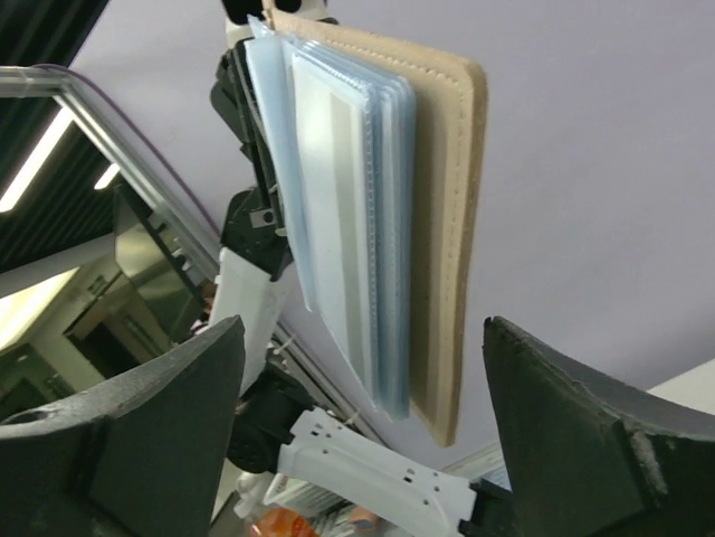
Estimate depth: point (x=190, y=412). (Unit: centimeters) 10.3cm.
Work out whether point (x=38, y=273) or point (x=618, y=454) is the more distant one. Point (x=38, y=273).
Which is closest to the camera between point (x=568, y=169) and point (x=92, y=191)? Point (x=568, y=169).
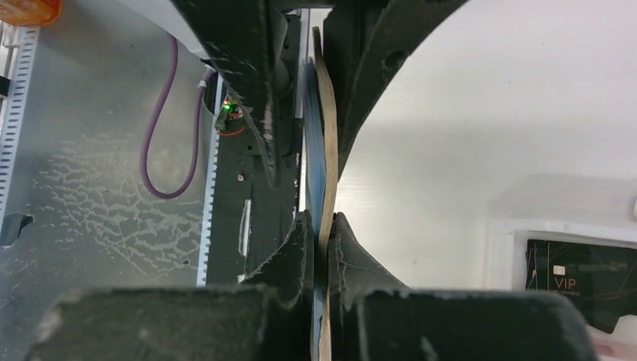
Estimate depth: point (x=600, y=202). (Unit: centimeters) 39.0cm.
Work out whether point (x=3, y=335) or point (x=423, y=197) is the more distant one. Point (x=3, y=335).
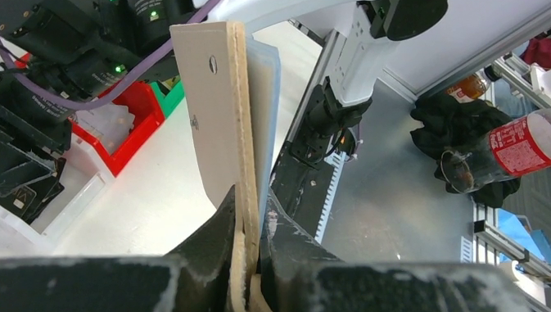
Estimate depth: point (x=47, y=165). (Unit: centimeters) 35.7cm.
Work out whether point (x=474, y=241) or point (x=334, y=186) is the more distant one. Point (x=474, y=241).
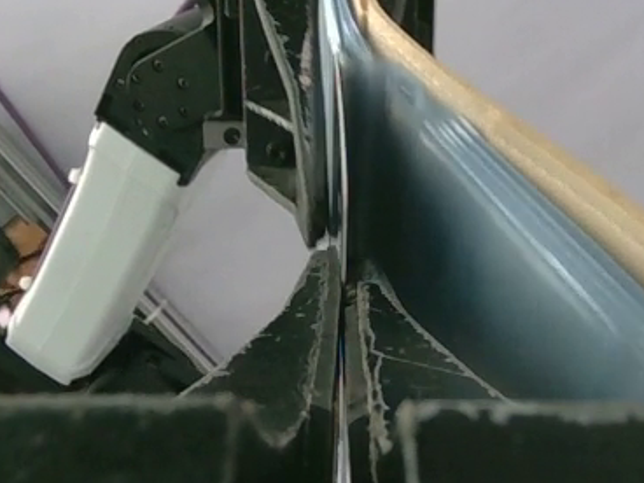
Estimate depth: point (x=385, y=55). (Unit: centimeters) 12.4cm.
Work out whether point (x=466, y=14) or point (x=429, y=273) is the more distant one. Point (x=466, y=14).
